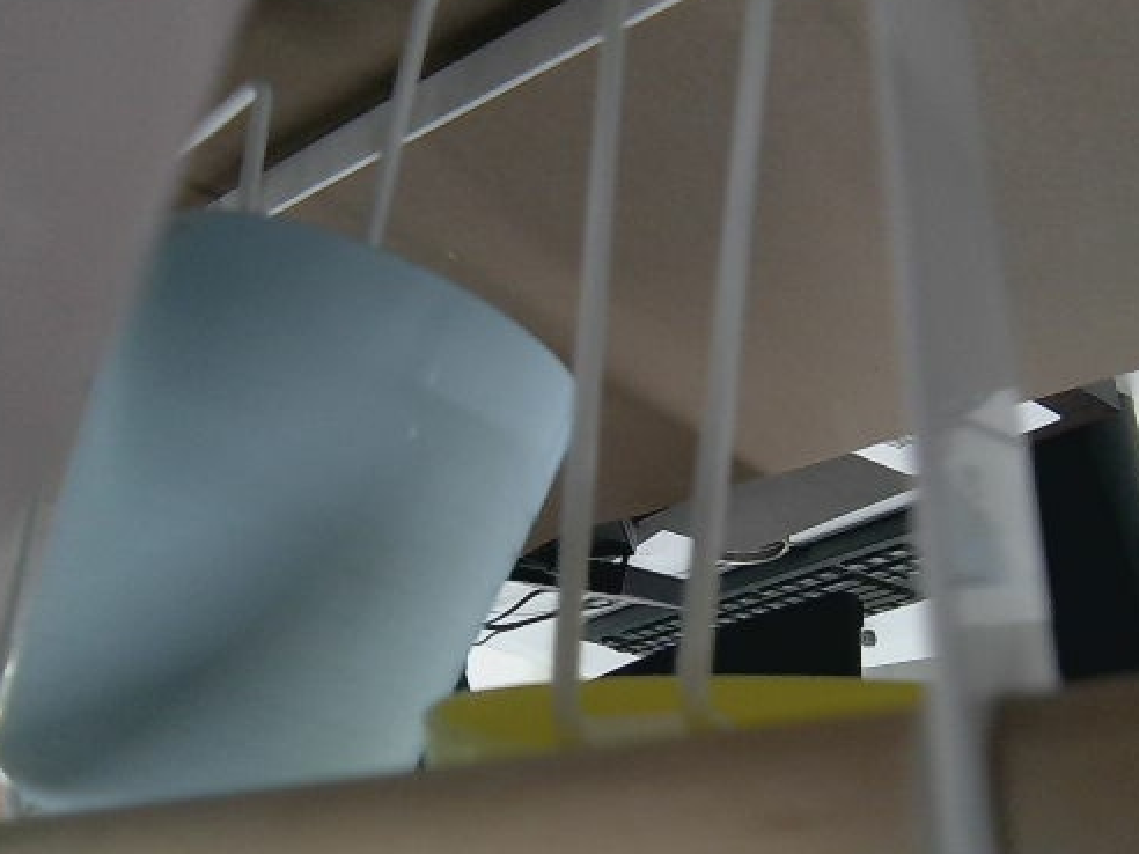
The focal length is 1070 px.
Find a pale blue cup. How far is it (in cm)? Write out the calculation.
Location: (322, 440)
Edge pixels: (72, 463), (466, 647)
Size in pixels = √((466 − 72)² + (647 − 463)²) = 435 px
Actual size ≈ 6.3 cm
Distance = focal length × actual size / size in pixels = 1070 × 6.3 / 435 = 15.5 cm
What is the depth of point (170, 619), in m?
0.142
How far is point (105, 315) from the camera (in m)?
0.154
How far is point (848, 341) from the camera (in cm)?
33.1
